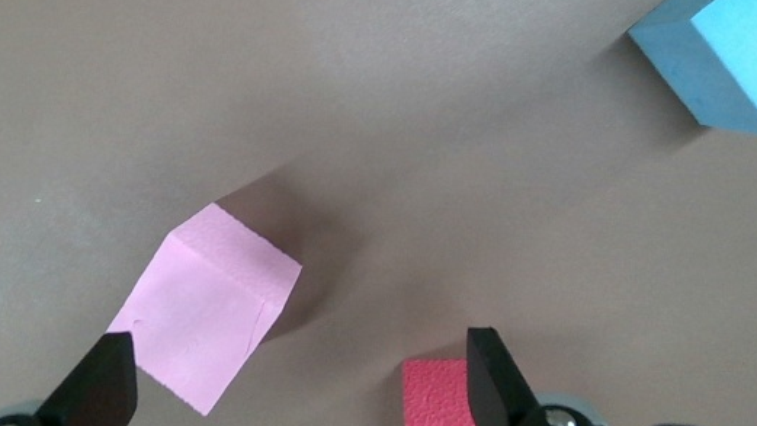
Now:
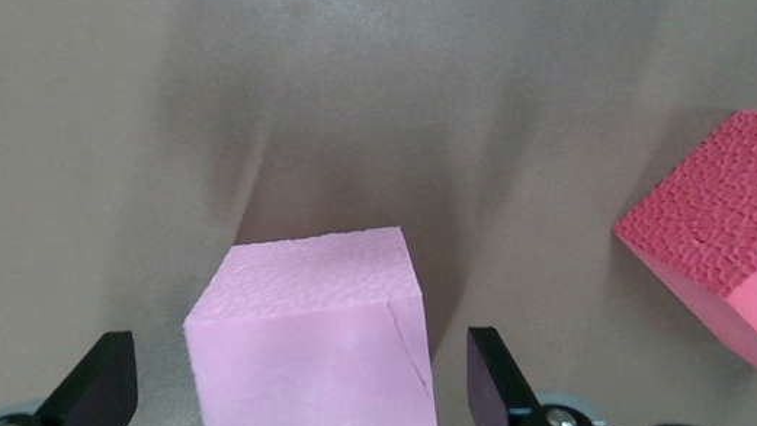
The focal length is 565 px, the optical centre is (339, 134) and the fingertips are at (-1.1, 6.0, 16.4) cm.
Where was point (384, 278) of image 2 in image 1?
[271, 289]
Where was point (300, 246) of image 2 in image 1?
[246, 234]
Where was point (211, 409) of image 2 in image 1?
[147, 278]
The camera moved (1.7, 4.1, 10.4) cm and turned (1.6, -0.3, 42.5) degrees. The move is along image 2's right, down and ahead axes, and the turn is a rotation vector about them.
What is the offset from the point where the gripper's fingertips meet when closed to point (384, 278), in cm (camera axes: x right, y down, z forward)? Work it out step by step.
In image 1: (271, 289)
Lens distortion: small
Corrected for the turn = (271, 289) rotated by (-1.6, 0.3, -42.5) degrees = (402, 309)
Disparity in y = 309 − 278 = 31 px
Pixels from centre = 309 − 134 = 175 px
Depth = (focal length × move down − pixels from centre × move ahead) ÷ disparity = (565 × 4.1 − 175 × 10.4) ÷ 31 = (2316.5 − 1820) ÷ 31 = 496.5 ÷ 31 = 16.0 cm
Right of the camera = (x − centre x) × depth ÷ focal length = (384 − 339) × 16.0 ÷ 565 = 1.3 cm
Down from the camera = (y − centre y) × depth ÷ focal length = (278 − 134) × 16.0 ÷ 565 = 4.1 cm
From the fingertips = (right, down, depth) − fingertips = (1.3, 4.1, 16.0) − (-1.1, 6.0, 16.4) = (2.4, -1.9, -0.4) cm
Is that point where the fingertips would close? no
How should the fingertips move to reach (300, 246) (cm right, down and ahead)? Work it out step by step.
In image 1: (246, 234)
Lens distortion: small
Corrected for the turn = (246, 234) rotated by (-1.6, 0.3, -42.5) degrees = (346, 285)
Disparity in x = 346 − 300 = 46 px
Pixels from centre = 346 − 339 = 7 px
Depth = (focal length × move right − pixels from centre × move ahead) ÷ disparity = (565 × 1.7 − 7 × 10.4) ÷ 46 = (960.5 − 72.8) ÷ 46 = 887.7 ÷ 46 = 19.3 cm
Right of the camera = (x − centre x) × depth ÷ focal length = (300 − 339) × 19.3 ÷ 565 = -1.3 cm
Down from the camera = (y − centre y) × depth ÷ focal length = (246 − 134) × 19.3 ÷ 565 = 3.8 cm
From the fingertips = (right, down, depth) − fingertips = (-1.3, 3.8, 19.3) − (-1.1, 6.0, 16.4) = (-0.2, -2.2, 2.9) cm
Is that point where the fingertips would close? no
